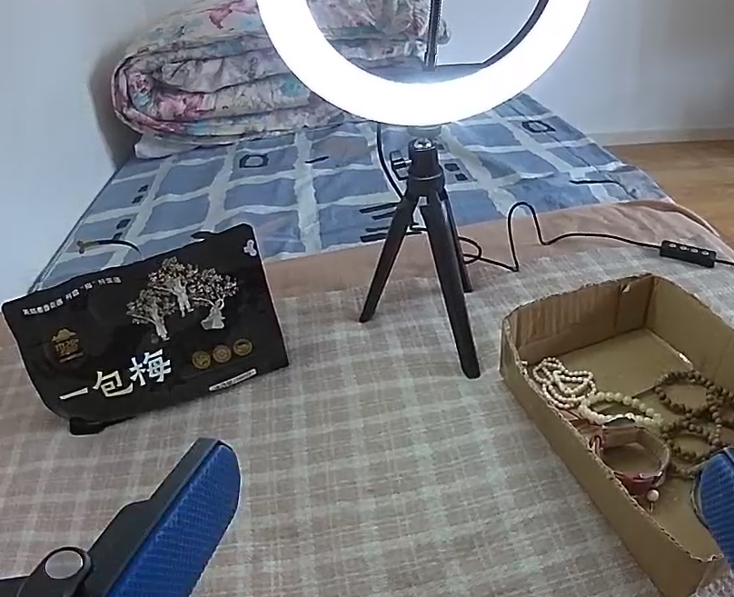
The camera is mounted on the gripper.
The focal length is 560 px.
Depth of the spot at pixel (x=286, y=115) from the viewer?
117.9cm
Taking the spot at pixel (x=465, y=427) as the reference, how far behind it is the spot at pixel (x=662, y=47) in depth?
119.2cm
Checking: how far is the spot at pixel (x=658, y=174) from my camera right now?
158.2cm
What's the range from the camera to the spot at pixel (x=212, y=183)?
97.9cm
